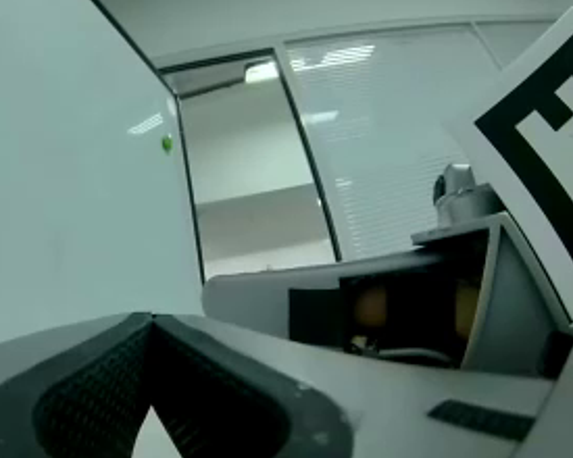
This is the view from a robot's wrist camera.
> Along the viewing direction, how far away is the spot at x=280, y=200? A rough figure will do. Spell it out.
three hundred twenty-six centimetres
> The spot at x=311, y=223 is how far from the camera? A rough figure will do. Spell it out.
three hundred twenty-nine centimetres
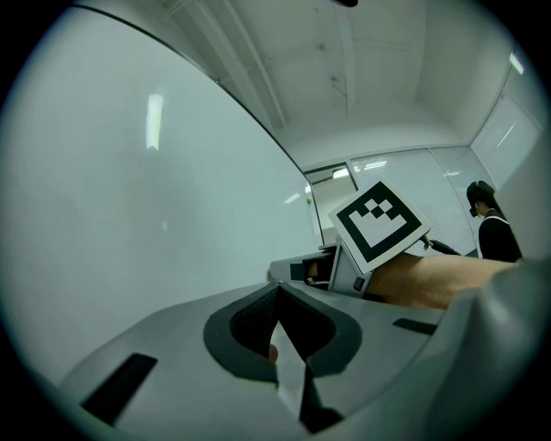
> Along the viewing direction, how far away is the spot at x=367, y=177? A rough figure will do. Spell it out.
one hundred seventeen centimetres
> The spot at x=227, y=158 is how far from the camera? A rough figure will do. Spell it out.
nineteen centimetres
